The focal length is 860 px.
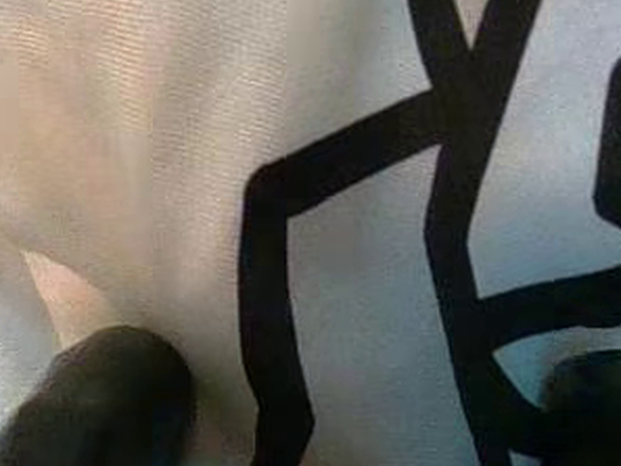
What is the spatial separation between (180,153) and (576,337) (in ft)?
0.155

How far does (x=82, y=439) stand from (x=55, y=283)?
1.23 inches

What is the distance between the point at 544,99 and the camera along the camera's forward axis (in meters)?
0.087

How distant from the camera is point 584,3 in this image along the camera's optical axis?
0.284 ft

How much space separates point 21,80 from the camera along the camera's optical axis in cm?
8.6

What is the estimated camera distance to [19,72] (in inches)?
3.37

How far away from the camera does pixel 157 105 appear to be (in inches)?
3.24

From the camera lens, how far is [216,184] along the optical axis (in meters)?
0.084

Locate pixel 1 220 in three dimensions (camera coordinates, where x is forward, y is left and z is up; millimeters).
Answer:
(96, 35, 1)

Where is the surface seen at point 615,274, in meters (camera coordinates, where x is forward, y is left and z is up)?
(0.093, -0.033, -0.005)

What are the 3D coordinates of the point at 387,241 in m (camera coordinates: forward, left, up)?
(0.087, -0.008, -0.001)

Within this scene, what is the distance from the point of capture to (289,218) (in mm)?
85

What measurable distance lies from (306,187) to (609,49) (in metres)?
0.034

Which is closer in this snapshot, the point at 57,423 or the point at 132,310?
the point at 57,423

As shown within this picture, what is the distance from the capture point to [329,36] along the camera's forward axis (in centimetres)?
8.1

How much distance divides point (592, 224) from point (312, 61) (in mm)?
35

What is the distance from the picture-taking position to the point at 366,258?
87 millimetres

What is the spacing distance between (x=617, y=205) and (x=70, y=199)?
0.058m

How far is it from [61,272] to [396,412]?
0.135 ft
